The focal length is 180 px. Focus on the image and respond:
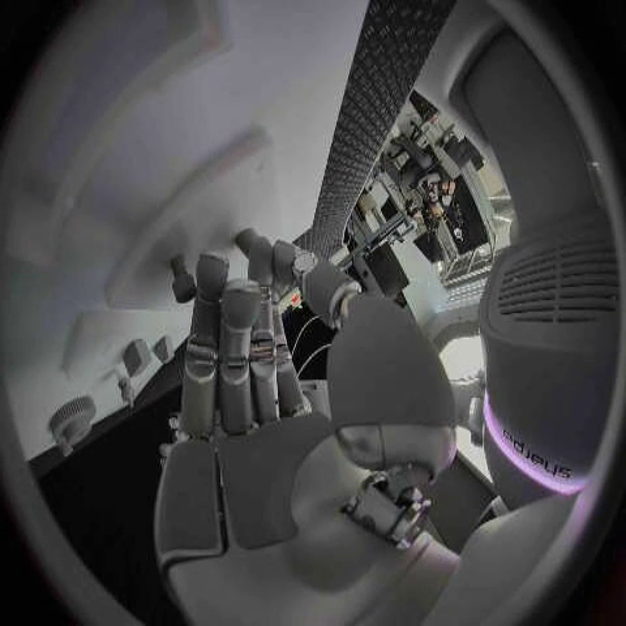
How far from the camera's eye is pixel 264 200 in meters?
0.11

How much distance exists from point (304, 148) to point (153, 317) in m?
0.15

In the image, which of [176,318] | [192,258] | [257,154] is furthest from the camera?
[176,318]

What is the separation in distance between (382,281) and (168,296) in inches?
52.24

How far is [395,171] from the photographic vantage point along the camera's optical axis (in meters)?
1.89

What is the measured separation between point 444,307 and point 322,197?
4281mm

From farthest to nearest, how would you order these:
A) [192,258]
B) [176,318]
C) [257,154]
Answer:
[176,318] → [192,258] → [257,154]

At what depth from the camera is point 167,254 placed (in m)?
0.08

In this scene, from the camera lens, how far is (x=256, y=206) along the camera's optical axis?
107mm

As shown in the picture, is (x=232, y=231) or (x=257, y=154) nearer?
(x=257, y=154)

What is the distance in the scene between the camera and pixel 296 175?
0.357 ft

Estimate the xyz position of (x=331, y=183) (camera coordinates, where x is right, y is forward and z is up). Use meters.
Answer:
(0.025, 0.168, 0.111)

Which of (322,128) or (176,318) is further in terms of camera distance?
(176,318)

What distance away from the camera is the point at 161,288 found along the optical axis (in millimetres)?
91

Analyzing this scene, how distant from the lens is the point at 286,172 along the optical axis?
9.9 centimetres

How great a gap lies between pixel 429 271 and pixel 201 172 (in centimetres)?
413.6

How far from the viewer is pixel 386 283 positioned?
1.24 meters

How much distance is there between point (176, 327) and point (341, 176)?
0.719ft

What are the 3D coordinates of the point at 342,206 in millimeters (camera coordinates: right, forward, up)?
(54, 258, 135)

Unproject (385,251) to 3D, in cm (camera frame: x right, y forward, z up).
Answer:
(59.0, 123.6, 37.7)

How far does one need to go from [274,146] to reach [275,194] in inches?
1.53

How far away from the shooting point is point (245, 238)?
117 mm

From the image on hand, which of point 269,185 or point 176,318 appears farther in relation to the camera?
point 176,318
